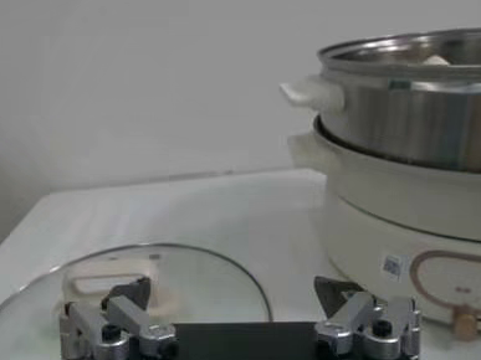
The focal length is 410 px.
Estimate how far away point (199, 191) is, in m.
0.66
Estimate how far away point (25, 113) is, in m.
0.67
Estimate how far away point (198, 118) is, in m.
0.68
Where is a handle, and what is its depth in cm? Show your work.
Position in the image: (315, 93)
Opposite edges: (282, 93), (343, 93)
Size in the image = 343 − 282 = 61 px
Real size ≈ 5.5 cm
Depth = focal length × real size ÷ size in the image = 410 × 5.5 ÷ 61 = 37.0 cm
